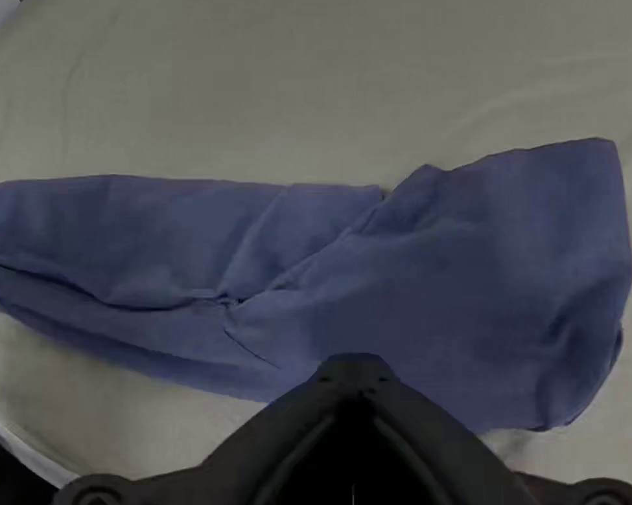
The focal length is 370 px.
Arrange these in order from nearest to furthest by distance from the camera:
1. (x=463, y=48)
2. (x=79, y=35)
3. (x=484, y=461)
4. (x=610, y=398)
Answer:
(x=484, y=461) < (x=610, y=398) < (x=463, y=48) < (x=79, y=35)

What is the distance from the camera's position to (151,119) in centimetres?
30.9

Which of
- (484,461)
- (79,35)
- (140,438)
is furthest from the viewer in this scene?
(79,35)

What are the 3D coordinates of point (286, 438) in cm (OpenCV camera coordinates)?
(-0.7, 4.0, 7.3)

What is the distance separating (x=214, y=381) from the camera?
0.20 meters

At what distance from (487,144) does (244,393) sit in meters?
0.23

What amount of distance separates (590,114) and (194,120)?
337mm

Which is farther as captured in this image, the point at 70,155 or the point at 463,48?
the point at 70,155

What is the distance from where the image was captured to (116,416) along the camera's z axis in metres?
0.21

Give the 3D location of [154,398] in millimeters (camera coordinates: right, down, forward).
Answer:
(-101, 93, 208)

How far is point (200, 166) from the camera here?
0.27 meters

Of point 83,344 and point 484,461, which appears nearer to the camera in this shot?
point 484,461

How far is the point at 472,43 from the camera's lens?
281 mm

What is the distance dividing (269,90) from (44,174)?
25.0 cm

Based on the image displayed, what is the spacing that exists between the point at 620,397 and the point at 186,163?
337mm

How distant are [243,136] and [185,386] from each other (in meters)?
0.19

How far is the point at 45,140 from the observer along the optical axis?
338 mm

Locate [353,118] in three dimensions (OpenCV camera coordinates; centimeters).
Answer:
(2.7, -10.1, 26.3)

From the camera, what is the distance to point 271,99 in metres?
0.29

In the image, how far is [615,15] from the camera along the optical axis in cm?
27.1

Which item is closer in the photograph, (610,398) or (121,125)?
(610,398)

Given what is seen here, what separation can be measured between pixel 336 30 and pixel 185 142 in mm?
187

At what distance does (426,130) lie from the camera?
9.73 inches
